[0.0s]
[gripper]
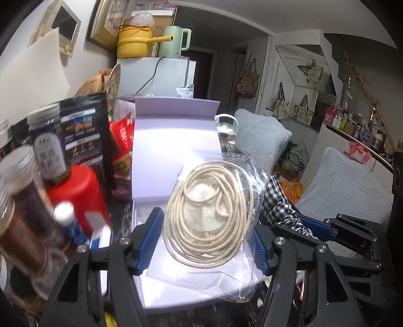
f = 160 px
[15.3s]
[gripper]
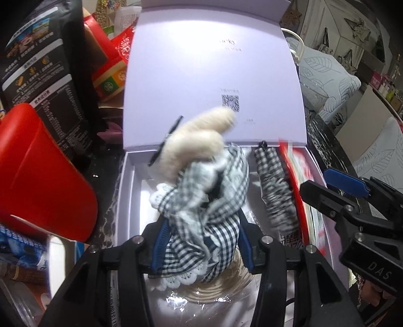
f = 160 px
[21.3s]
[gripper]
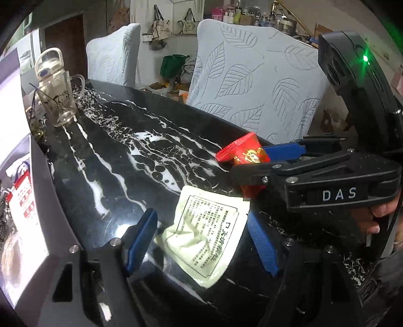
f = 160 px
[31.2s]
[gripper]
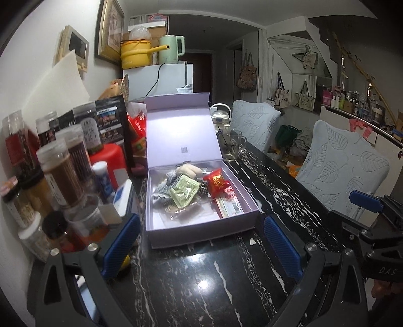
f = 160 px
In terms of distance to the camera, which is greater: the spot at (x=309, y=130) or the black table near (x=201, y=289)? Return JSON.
{"value": "spot at (x=309, y=130)"}
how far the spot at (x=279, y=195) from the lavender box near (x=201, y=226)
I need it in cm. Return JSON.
{"value_cm": 27.2}
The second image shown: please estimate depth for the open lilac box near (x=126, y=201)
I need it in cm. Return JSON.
{"value_cm": 12.8}
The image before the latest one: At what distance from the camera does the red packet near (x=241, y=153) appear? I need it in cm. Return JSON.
{"value_cm": 14.9}
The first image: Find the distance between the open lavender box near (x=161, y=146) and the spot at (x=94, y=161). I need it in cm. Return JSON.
{"value_cm": 16.3}
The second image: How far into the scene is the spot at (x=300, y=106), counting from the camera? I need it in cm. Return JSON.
{"value_cm": 16.2}
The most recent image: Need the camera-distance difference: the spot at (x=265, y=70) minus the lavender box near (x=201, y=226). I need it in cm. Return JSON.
{"value_cm": 137.5}
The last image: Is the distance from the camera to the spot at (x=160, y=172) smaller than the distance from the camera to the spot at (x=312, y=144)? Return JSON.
{"value": true}
